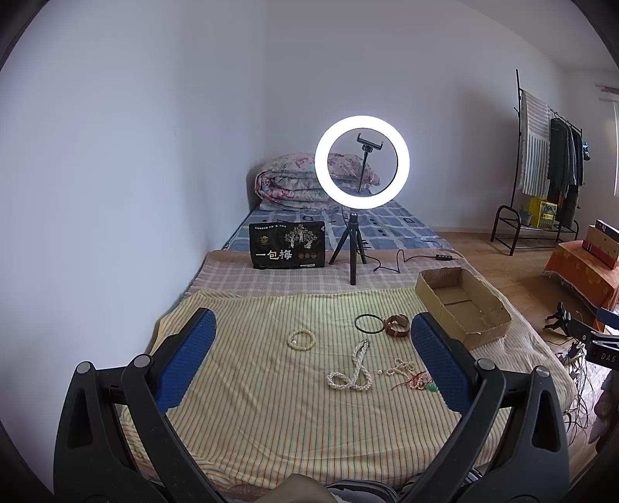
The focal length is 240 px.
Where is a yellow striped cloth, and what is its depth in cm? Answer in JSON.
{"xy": [271, 406], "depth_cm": 32.1}
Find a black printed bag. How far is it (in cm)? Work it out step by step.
Position in the image: (288, 246)
Opposite edges: (249, 245), (325, 243)
Apparent span = √((325 - 249)² + (245 - 243)²) = 76 px
Real span ≈ 23.3 cm
Depth = focal length × real span / apparent span = 240 × 23.3 / 76 = 73.6 cm
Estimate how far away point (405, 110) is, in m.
1.566
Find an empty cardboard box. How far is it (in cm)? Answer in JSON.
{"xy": [460, 306], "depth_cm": 52.7}
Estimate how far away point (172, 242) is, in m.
0.555
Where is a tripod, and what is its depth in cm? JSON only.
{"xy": [353, 248], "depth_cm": 68.0}
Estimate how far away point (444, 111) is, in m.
1.541
